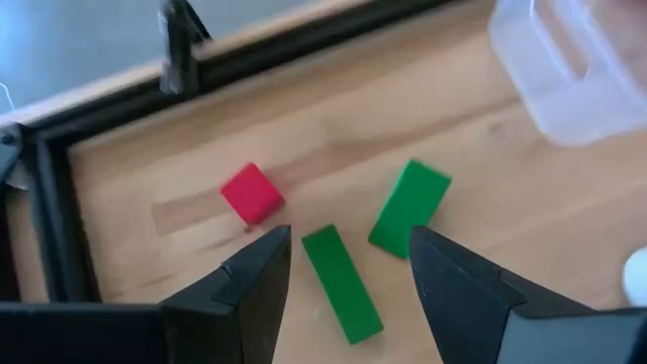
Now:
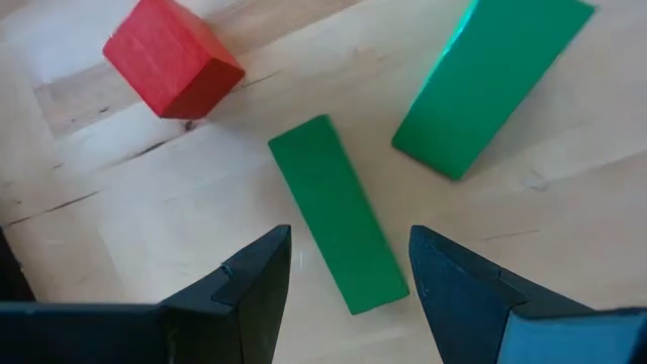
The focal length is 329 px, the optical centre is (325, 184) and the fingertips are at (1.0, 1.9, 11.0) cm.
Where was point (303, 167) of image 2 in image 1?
[321, 252]
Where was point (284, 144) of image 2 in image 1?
[311, 239]
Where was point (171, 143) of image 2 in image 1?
[236, 240]
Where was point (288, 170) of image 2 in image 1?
[313, 254]
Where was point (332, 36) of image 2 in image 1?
[333, 183]
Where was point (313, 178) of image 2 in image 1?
[327, 258]
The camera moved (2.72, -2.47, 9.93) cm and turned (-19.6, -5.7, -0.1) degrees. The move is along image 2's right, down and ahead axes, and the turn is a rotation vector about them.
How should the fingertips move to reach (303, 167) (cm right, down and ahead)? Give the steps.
Same point in image 1: (321, 252)
Lens distortion: small
Corrected for the turn = (321, 252) rotated by (19.6, 5.7, 0.1) degrees = (354, 138)
Parallax in x = 354 - 303 = 51 px
Pixels from centre = 354 - 325 = 29 px
Depth = (focal length * move right - pixels from centre * move ahead) / parallax = (329 * 2.72 - 29 * 9.93) / 51 = (894.88 - 287.97) / 51 = 606.91 / 51 = 11.9 cm
Right of the camera = (x - centre x) * depth / focal length = (303 - 325) * 11.9 / 329 = -0.8 cm
Down from the camera = (y - centre y) * depth / focal length = (167 - 184) * 11.9 / 329 = -0.6 cm
From the fingertips = (right, down, depth) - fingertips = (-0.8, -0.6, 11.9) - (1.0, 1.9, 11.0) = (-1.8, -2.5, 0.9) cm
Is that point where the fingertips would close? no
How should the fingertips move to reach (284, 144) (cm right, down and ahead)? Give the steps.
Same point in image 1: (311, 239)
Lens distortion: small
Corrected for the turn = (311, 239) rotated by (19.6, 5.7, 0.1) degrees = (344, 125)
Parallax in x = 344 - 284 = 60 px
Pixels from centre = 344 - 325 = 19 px
Depth = (focal length * move right - pixels from centre * move ahead) / parallax = (329 * 2.72 - 19 * 9.93) / 60 = (894.88 - 188.67) / 60 = 706.21 / 60 = 11.8 cm
Right of the camera = (x - centre x) * depth / focal length = (284 - 325) * 11.8 / 329 = -1.5 cm
Down from the camera = (y - centre y) * depth / focal length = (144 - 184) * 11.8 / 329 = -1.4 cm
From the fingertips = (right, down, depth) - fingertips = (-1.5, -1.4, 11.8) - (1.0, 1.9, 11.0) = (-2.5, -3.3, 0.8) cm
Is that point where the fingertips would close? no
